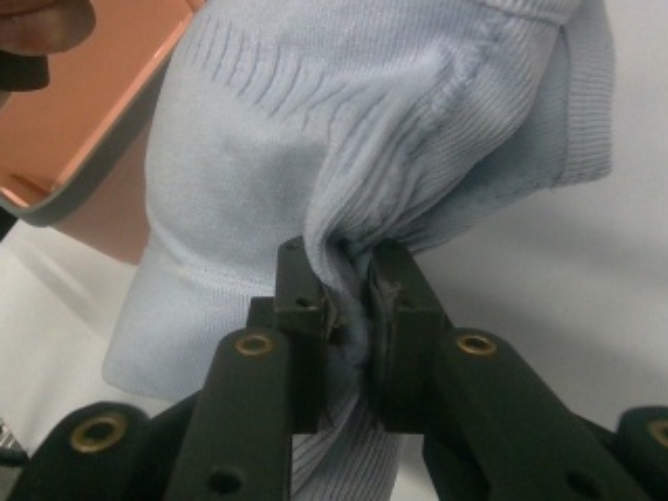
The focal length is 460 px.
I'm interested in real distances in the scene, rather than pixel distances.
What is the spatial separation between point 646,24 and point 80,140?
0.426m

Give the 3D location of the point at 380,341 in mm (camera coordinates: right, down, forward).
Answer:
(9, 17, 86)

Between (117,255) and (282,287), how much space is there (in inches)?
9.97

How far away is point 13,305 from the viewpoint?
346 mm

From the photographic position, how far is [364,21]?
9.0 cm

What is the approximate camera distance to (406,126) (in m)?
0.090

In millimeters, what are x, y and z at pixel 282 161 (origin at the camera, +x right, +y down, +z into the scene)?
(-11, -19, 96)

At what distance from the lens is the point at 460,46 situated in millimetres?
88

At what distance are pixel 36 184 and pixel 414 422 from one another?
413mm

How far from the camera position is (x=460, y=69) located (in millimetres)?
88

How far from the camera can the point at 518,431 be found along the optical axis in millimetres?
56

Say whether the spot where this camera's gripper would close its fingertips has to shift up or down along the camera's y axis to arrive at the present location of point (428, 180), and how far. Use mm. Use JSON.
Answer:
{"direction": "up", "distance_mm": 21}

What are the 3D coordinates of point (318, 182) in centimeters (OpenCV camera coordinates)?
(-0.3, -1.4, 9.5)

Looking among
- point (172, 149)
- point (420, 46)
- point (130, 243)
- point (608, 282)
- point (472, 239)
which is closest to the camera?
point (420, 46)

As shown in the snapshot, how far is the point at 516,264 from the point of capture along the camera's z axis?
0.221 metres

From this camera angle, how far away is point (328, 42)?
0.093 metres

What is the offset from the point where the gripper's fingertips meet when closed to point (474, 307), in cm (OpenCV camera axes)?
(6.7, 2.1, 10.6)

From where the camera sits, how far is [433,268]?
23.5 cm

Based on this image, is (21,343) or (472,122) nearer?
(472,122)

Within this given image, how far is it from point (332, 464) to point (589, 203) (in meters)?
0.188

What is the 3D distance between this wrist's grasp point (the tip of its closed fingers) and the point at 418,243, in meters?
0.025

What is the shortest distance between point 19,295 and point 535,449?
0.407 m

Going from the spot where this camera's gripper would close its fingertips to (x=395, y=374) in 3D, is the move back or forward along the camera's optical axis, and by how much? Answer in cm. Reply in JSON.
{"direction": "back", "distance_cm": 3.2}

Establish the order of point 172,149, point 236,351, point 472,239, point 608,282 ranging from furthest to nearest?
point 472,239 → point 608,282 → point 172,149 → point 236,351

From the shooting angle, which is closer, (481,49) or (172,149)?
(481,49)

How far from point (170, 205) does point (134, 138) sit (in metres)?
0.164
